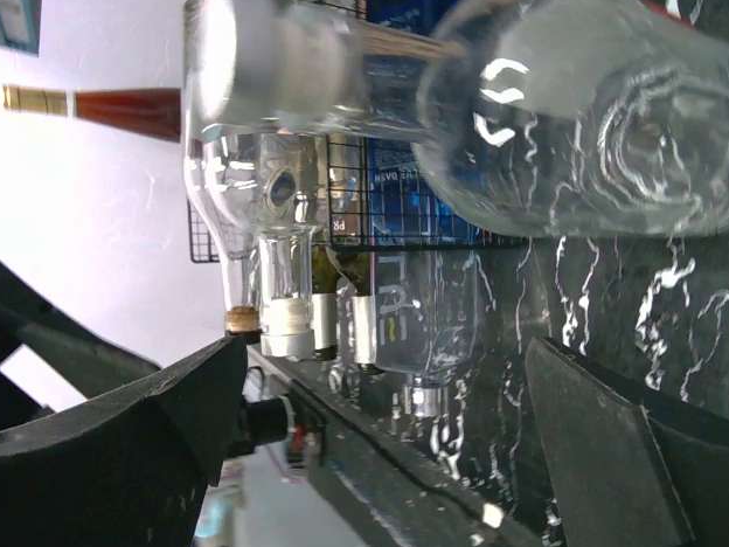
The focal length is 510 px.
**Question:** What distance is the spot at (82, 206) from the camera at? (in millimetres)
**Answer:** roughly 845 mm

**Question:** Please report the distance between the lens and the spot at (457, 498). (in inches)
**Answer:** roughly 17.4 in

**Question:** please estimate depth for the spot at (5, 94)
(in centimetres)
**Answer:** roughly 60.0 cm

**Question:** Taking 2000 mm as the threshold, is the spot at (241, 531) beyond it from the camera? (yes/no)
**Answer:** no

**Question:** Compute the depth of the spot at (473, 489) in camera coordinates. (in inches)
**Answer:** roughly 16.2 in

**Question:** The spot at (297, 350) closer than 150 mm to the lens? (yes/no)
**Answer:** no

